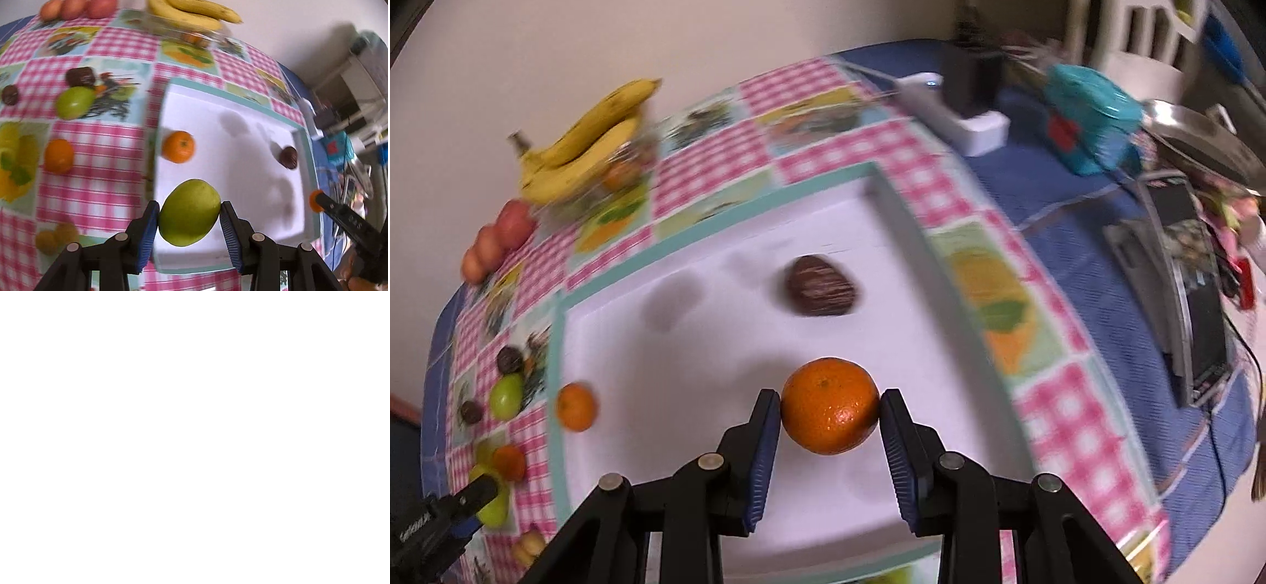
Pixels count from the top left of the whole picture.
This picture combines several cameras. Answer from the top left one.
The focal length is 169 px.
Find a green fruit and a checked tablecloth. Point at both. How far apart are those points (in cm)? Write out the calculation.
Green fruit: pixel (189, 212), depth ≈ 9.7 cm
Checked tablecloth: pixel (97, 192), depth ≈ 15.7 cm
Difference in the image plane ≈ 9.6 cm
Depth difference = 15.7 − 9.7 = 6.0 cm
Straight-line distance = √(difference in the image plane² + depth difference²) = √(9.6² + 6.0²) = 11.3 cm
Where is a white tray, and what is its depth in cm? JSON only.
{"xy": [240, 165], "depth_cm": 23.0}
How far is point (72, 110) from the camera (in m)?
0.149
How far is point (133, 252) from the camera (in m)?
0.066
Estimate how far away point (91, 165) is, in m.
0.163
